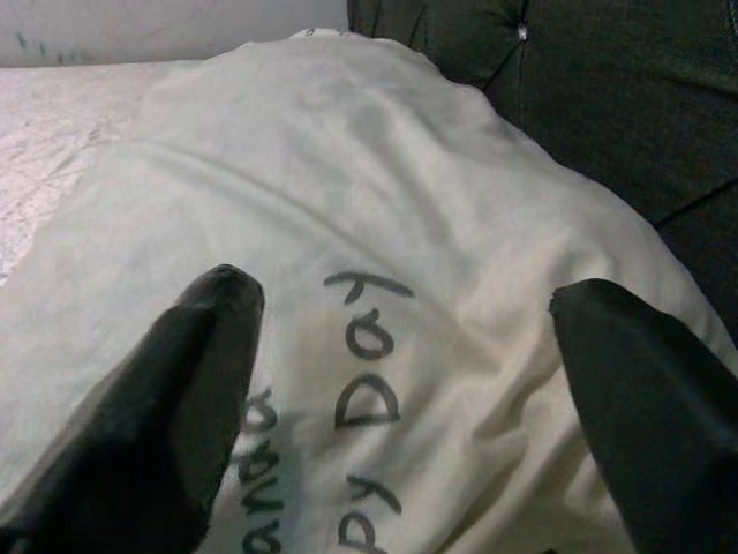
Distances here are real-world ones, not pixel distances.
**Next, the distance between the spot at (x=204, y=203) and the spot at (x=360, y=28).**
92.5 cm

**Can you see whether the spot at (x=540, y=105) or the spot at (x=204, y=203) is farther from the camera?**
the spot at (x=540, y=105)

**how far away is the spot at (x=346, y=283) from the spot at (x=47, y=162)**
68.9 cm

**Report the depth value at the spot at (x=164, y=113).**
27.8 cm

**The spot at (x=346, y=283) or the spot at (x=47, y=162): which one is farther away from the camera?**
the spot at (x=47, y=162)

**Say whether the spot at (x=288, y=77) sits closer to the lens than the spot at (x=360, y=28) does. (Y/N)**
Y

